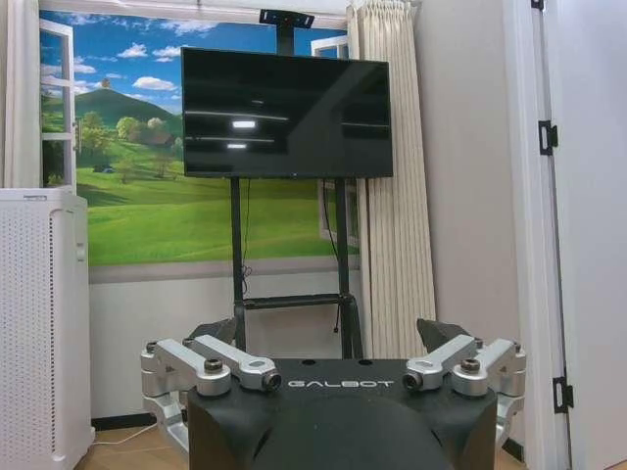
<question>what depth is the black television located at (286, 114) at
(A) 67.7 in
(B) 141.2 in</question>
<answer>A</answer>
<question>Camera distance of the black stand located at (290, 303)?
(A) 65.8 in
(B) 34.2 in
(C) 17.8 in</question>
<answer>A</answer>
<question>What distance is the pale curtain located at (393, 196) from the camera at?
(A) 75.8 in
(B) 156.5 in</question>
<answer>A</answer>
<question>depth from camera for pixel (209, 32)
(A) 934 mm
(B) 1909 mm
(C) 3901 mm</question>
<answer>B</answer>
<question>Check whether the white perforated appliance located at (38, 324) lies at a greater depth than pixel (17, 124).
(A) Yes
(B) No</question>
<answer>B</answer>
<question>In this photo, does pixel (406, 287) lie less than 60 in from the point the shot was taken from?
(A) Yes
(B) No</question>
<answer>B</answer>
